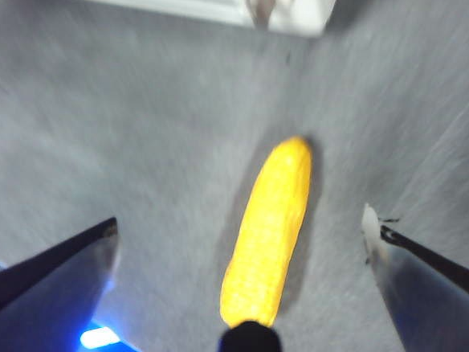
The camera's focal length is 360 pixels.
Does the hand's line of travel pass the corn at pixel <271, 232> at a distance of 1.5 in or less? no
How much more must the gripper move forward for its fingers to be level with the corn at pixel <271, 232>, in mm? approx. 90 mm
